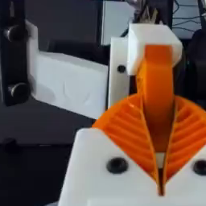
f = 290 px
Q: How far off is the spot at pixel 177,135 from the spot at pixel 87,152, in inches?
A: 1.9 in
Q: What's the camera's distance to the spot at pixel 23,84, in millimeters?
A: 333 mm
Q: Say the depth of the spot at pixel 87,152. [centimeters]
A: 14.9 cm
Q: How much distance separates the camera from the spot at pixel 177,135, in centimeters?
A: 15.9 cm
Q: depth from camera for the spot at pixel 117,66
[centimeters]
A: 26.8 cm
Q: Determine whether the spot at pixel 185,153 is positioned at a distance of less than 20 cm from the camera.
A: Yes
